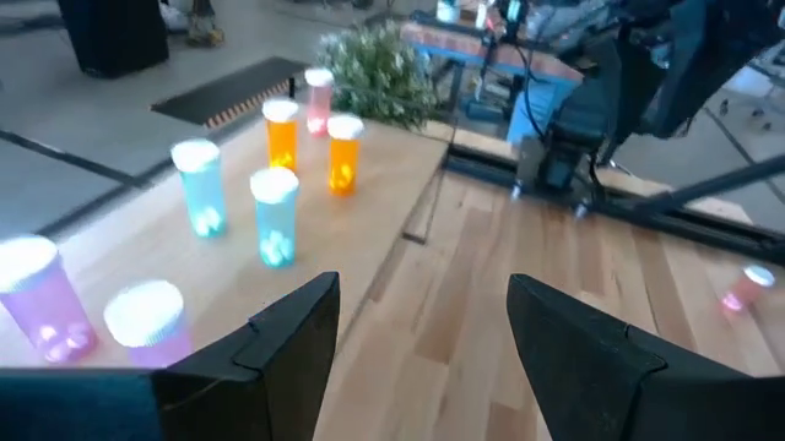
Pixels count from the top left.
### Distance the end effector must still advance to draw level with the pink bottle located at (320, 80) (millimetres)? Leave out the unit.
320

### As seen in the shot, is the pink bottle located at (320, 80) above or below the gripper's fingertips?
above

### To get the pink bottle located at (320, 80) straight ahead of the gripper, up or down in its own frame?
up

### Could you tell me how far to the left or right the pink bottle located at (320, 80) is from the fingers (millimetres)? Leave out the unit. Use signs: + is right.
-85

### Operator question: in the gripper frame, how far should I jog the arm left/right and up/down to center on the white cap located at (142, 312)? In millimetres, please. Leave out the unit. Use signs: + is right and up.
[-109, -30]

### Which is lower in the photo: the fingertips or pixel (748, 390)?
pixel (748, 390)

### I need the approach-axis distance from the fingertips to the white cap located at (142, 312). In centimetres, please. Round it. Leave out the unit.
4

